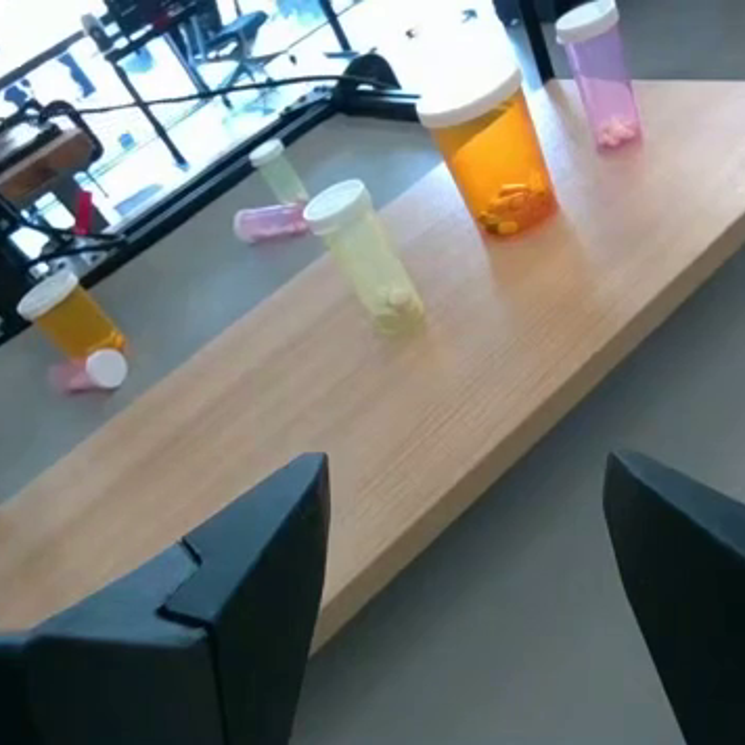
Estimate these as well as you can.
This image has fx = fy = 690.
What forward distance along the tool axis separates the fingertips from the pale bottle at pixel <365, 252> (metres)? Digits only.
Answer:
0.170
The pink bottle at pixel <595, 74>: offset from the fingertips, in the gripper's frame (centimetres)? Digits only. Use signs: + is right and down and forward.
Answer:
7.0, -7.4, 23.6
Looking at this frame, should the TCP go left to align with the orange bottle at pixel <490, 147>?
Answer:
no
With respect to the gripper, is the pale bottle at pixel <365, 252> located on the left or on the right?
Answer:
left
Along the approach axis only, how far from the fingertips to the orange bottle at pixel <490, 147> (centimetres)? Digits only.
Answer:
19.8
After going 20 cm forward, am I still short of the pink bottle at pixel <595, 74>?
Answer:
yes
